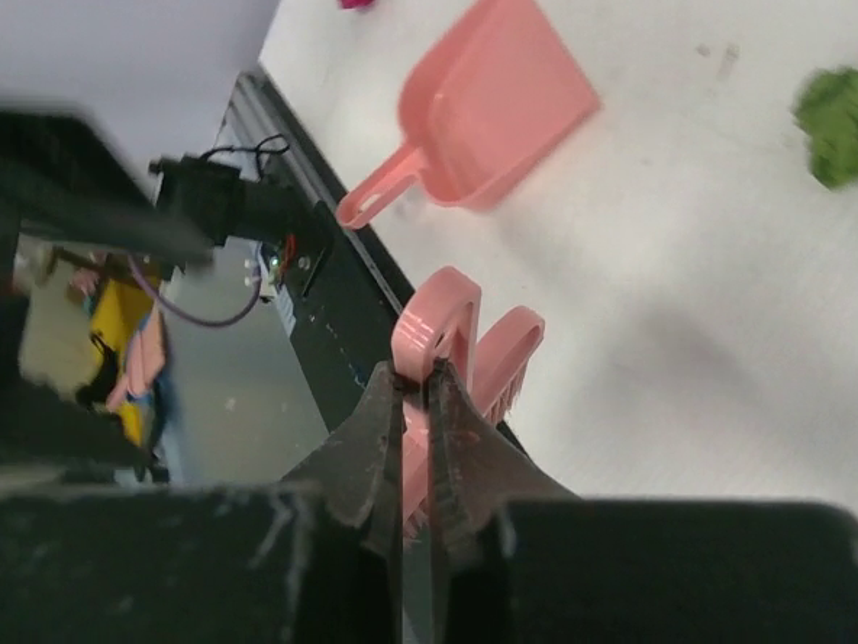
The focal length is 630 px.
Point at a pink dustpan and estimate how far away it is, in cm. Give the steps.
Location: (497, 92)
Opposite edges: (379, 211), (557, 34)
Apparent size = sqrt((557 - 379)**2 + (211 - 34)**2) = 251 px
Real size ~ 17.3 cm
Distance from the camera = focal length * real size / apparent size = 630 * 17.3 / 251 = 43.4 cm
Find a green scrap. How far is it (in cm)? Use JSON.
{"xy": [851, 122], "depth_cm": 24.2}
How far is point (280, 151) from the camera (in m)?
0.70
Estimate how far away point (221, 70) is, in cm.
84.0
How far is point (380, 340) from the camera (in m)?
0.51
